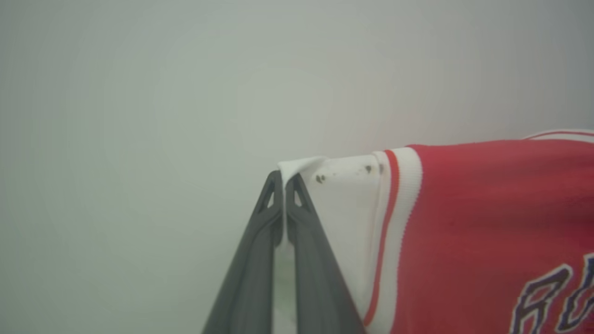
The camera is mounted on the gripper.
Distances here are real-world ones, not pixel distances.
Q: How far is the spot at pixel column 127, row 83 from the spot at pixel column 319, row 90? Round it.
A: Taking depth into account, the spot at pixel column 127, row 83 and the spot at pixel column 319, row 90 are 0.17 metres apart.
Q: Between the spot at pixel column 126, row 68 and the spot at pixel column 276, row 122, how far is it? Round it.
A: The vector from the spot at pixel column 276, row 122 to the spot at pixel column 126, row 68 has a length of 0.14 metres.
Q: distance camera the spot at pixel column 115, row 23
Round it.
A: The photo places the spot at pixel column 115, row 23 at a depth of 0.19 metres.
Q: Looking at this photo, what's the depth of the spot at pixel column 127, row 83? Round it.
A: From where the picture was taken, the spot at pixel column 127, row 83 is about 0.20 metres away.
